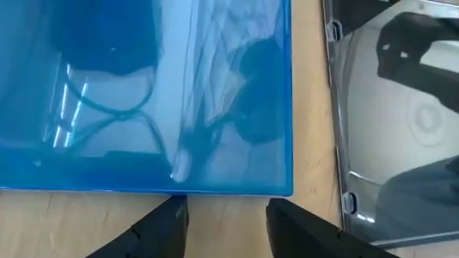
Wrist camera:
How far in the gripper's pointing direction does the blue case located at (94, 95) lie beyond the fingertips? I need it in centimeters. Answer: 4.6 cm
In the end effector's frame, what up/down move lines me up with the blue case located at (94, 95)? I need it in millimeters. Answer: up: 37 mm
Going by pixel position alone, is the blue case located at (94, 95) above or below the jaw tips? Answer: above
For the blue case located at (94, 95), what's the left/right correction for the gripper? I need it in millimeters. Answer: left: 65 mm
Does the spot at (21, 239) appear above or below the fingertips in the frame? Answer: below
